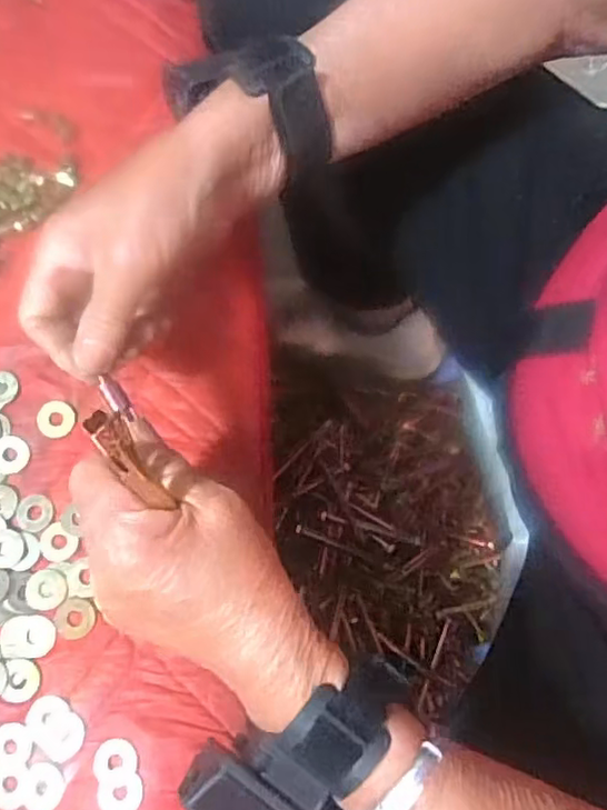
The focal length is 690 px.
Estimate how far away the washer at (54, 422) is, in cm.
40.6
